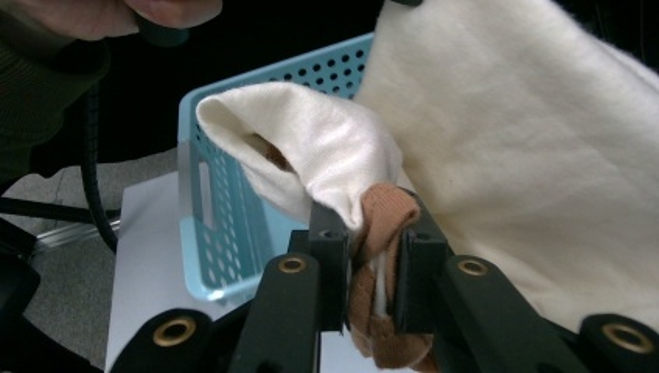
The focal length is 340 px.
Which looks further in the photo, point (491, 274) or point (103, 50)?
point (103, 50)

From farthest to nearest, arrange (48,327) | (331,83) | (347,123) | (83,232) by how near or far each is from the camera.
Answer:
(83,232)
(48,327)
(331,83)
(347,123)

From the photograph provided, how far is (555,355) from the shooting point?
45mm

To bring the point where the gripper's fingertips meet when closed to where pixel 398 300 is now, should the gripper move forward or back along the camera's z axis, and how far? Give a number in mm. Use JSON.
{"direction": "back", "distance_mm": 35}

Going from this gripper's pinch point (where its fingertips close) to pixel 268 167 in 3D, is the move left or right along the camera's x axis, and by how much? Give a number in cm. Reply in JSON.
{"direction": "left", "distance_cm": 2.7}

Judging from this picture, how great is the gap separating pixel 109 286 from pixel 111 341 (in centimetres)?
98.7

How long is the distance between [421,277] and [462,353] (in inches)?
0.64

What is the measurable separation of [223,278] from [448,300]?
199 mm

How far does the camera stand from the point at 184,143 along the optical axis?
27.9 cm

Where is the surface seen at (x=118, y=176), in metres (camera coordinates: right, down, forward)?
(-0.833, -0.040, 1.332)

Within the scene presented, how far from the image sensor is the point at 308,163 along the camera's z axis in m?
0.096

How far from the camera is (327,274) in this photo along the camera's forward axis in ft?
0.242

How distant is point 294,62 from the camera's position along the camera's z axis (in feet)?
1.075

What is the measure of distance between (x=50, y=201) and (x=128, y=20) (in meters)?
1.533

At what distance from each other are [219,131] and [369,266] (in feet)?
0.193

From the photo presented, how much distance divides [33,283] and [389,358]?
335mm

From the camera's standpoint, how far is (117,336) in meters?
0.278

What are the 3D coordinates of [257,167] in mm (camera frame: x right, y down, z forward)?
(-22, -6, 103)

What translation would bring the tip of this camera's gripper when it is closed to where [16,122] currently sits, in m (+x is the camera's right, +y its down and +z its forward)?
(-0.186, -0.043, 0.078)

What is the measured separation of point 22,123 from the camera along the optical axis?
0.193m

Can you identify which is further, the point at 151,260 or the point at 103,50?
the point at 151,260

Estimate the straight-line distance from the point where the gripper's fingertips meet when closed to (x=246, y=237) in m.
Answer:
0.216

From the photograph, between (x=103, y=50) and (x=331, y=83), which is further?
(x=331, y=83)

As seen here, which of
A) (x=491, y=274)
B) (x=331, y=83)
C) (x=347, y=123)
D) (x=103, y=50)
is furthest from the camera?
(x=331, y=83)

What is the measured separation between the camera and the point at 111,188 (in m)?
1.299

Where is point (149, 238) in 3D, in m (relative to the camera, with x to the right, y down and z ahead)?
(-0.177, 0.051, 0.332)

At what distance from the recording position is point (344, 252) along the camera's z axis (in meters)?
0.074
